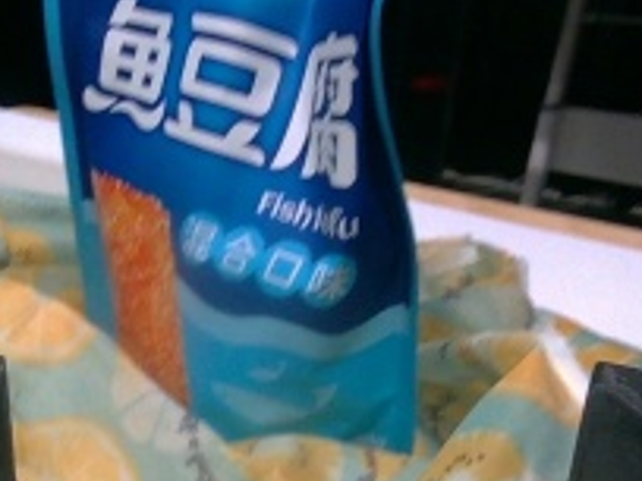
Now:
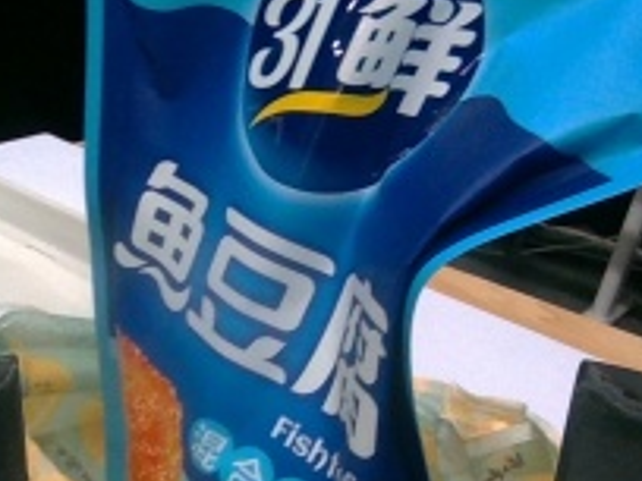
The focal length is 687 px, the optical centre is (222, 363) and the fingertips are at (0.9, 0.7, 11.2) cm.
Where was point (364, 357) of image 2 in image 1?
[337, 95]
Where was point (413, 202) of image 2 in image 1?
out of view
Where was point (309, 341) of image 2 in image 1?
[282, 119]
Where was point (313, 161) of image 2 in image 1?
out of view
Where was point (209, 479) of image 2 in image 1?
[203, 268]
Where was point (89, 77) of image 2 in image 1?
out of view
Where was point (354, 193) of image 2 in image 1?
out of view
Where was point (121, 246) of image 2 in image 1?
[89, 91]
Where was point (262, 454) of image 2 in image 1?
[252, 228]
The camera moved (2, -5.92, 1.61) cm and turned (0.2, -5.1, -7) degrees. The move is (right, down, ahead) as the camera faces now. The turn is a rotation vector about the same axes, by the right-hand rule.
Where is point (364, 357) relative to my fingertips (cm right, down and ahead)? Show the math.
In image 1: (337, 95)
Lens distortion: small
Without the rotation = (337, 95) rotated by (-0.2, 5.1, 7) degrees = (433, 112)
Shift in y = 112 - 357 = -245 px
Pixels from centre = 112 - 363 = -251 px
Depth = (focal length × move down - pixels from centre × move ahead) / shift = (687 × (-5.92) - (-251) × 1.61) / (-245) = (-4067.04 - (-404.11)) / (-245) = -3662.93 / (-245) = 15.0 cm
Right of the camera = (x - centre x) × depth / focal length = (364 - 222) × 15.0 / 687 = 3.1 cm
Down from the camera = (y - centre y) × depth / focal length = (357 - 363) × 15.0 / 687 = -0.1 cm
Offset = (right, down, depth) - fingertips = (3.1, -0.1, 15.0) - (0.9, 0.7, 11.2) = (2.2, -0.8, 3.8) cm
Between the fingers? no
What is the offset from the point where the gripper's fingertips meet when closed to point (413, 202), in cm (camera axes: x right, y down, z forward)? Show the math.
In image 1: out of view, so can't triangulate
Estimated depth ≈ 13.9 cm
Right of the camera = (x - centre x) × depth / focal length = (413 - 222) × 13.9 / 687 = 3.9 cm
Down from the camera = (y - centre y) × depth / focal length = (202 - 363) × 13.9 / 687 = -3.3 cm
Offset = (right, down, depth) - fingertips = (3.9, -3.3, 13.9) - (0.9, 0.7, 11.2) = (3.0, -4.0, 2.7) cm
Between the fingers? no
